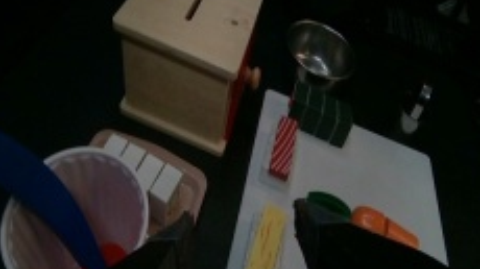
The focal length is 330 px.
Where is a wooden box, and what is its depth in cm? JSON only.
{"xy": [186, 30], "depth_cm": 37.5}
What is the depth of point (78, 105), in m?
0.432
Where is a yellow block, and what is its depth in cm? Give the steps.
Pixel: (264, 259)
Endpoints: (253, 243), (277, 250)
Size in pixels = sqrt((277 - 253)^2 + (250 - 243)^2) = 25 px
Physical size ≈ 2.6 cm
Distance from the camera = focal length * physical size / size in pixels = 330 * 2.6 / 25 = 34.3 cm
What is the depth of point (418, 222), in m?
0.442
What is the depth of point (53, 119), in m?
0.414
